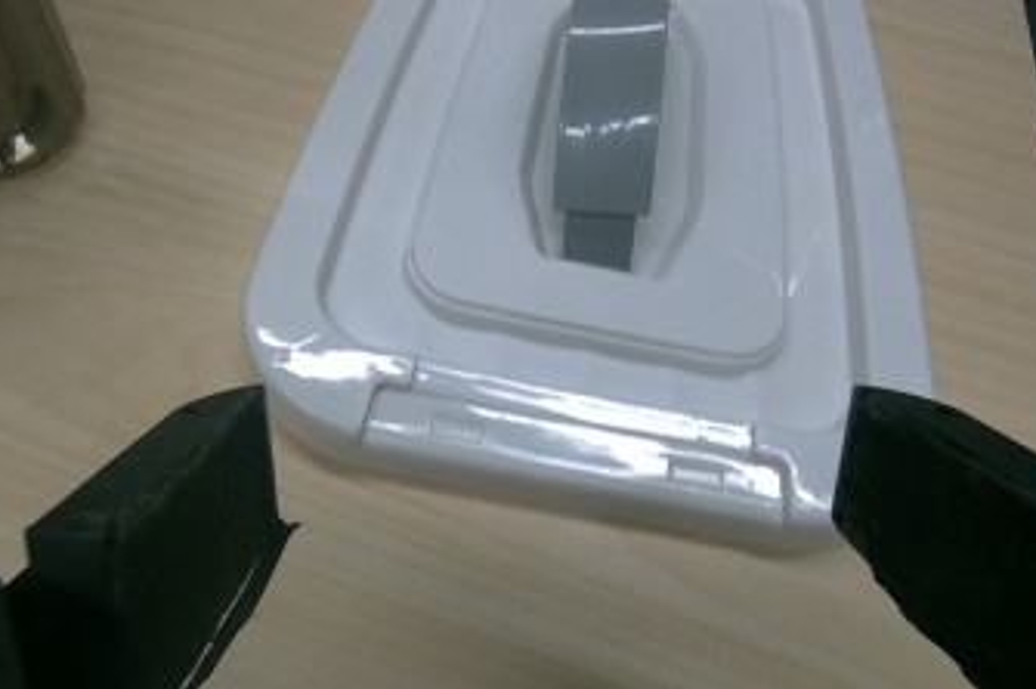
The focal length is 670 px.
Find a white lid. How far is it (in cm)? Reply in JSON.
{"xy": [480, 363], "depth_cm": 16.1}
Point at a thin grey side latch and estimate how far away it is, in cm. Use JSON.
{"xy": [613, 69], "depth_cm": 16.7}
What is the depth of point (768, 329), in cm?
17.8
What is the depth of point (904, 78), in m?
0.244
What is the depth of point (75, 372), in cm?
15.9
